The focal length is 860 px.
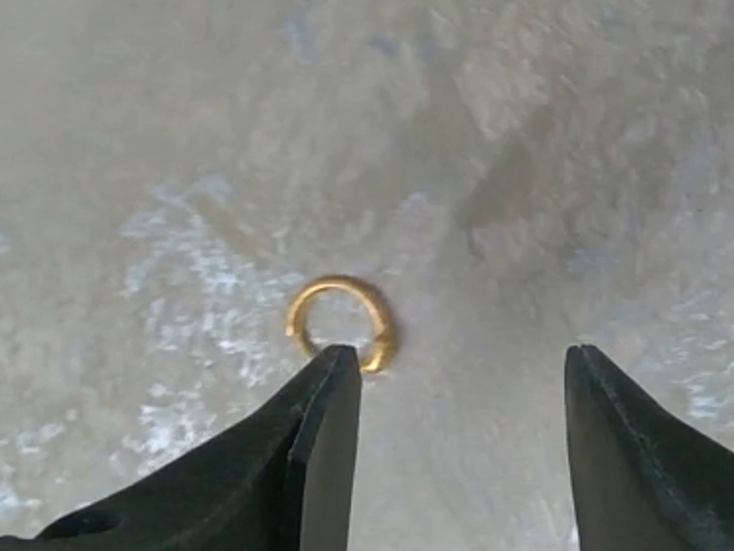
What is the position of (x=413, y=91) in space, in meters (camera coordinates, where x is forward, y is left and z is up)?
(0.179, -0.010, 0.038)

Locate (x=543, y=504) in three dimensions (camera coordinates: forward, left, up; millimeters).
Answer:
(190, -40, -52)

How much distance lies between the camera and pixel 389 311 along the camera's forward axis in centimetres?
18.9

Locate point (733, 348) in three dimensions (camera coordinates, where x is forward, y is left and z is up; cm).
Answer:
(17.3, -7.7, -1.5)

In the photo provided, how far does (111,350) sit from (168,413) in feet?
0.065

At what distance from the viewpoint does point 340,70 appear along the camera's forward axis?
18.2 centimetres

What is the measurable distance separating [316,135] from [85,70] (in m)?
0.054

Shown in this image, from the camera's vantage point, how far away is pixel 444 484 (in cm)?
19.4

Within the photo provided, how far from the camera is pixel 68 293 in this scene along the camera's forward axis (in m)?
0.207

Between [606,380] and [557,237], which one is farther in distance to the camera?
[557,237]

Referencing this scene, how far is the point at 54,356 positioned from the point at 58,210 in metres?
0.035

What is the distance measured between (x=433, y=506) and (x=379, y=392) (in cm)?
2.9

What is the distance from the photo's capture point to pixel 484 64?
0.573ft

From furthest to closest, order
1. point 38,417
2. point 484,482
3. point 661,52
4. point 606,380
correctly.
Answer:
point 38,417
point 484,482
point 661,52
point 606,380

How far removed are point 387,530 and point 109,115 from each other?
112mm

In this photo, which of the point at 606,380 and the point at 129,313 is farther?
the point at 129,313

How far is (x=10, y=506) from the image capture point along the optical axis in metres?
0.222

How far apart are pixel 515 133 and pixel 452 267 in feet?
0.103

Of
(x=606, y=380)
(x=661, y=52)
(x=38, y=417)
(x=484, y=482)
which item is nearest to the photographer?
(x=606, y=380)

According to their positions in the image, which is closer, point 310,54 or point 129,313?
point 310,54

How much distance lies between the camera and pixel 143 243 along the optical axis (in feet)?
0.656

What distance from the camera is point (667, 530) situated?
0.227 ft

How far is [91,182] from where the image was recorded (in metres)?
0.200
